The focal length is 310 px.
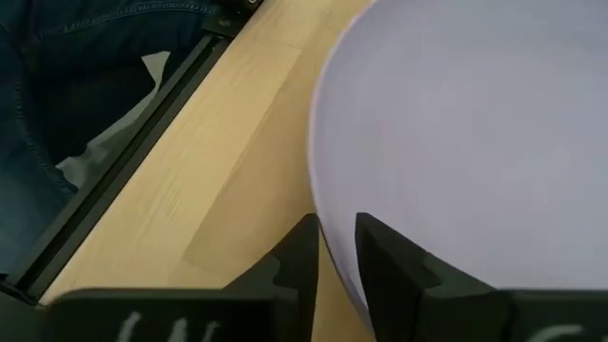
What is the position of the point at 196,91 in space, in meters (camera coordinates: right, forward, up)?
(-0.061, 0.171, 0.045)

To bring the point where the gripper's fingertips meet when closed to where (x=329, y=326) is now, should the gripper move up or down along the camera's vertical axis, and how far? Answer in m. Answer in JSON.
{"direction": "down", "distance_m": 0.040}

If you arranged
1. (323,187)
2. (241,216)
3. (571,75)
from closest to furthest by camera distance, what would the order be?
1. (323,187)
2. (241,216)
3. (571,75)

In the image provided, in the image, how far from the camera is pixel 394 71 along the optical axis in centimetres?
14.9

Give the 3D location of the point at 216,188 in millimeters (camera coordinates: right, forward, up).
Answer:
(-42, 143, -8)

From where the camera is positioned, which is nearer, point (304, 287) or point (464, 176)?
point (304, 287)

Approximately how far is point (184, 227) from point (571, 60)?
0.22 meters

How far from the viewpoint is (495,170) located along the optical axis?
0.458 ft

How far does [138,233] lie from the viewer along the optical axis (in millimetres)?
134

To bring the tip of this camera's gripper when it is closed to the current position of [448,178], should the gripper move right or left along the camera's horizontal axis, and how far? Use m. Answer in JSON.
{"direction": "right", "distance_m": 0.054}

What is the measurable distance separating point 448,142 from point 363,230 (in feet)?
0.27

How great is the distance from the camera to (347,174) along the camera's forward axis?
0.13 metres

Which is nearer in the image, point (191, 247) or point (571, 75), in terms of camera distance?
point (191, 247)

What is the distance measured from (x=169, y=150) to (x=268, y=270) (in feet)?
0.37

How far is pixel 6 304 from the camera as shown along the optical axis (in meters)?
0.12

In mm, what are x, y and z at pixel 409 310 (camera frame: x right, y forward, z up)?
(21, 61, -28)

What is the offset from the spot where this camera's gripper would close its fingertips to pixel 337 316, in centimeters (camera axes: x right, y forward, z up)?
(0.2, 0.9, -3.8)

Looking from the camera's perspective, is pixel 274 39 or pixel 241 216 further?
pixel 274 39

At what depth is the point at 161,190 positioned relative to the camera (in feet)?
0.47

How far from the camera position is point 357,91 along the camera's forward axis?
0.14m

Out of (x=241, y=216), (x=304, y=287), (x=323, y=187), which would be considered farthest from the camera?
(x=241, y=216)

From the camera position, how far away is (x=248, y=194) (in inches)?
5.59

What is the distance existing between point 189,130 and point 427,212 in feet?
0.40

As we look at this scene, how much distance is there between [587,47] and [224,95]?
0.667 feet

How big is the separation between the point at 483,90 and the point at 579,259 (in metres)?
0.09

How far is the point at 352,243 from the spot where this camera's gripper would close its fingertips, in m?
0.01

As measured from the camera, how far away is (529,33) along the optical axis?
0.17 metres
